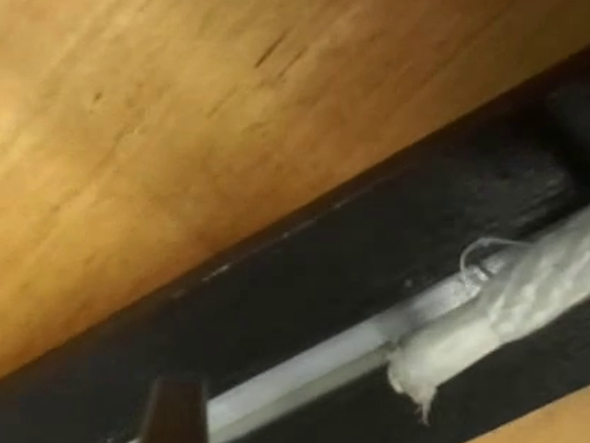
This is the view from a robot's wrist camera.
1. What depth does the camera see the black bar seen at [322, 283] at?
approximately 23.7cm
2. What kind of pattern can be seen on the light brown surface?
Wood grain
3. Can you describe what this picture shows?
A close-up of a frayed white cord lying beside a pale strip on a long black object, with a wooden surface around it.
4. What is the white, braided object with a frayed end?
It is a piece of white rope or cord.
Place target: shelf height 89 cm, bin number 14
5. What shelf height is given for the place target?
89 cm
